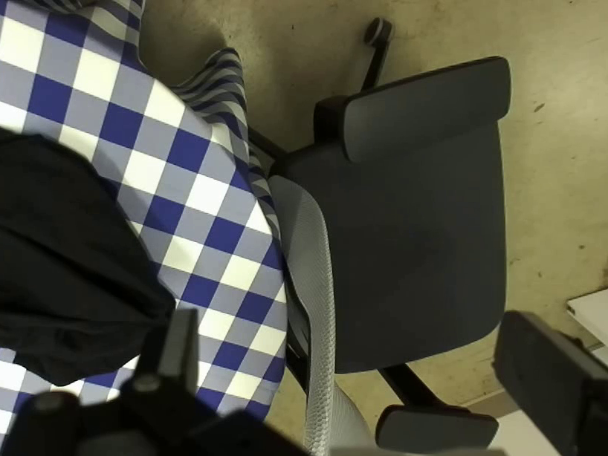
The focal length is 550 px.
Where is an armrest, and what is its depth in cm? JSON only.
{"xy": [432, 106], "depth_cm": 82.3}
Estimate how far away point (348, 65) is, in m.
1.343
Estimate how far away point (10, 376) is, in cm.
75.9
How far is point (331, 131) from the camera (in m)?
0.891
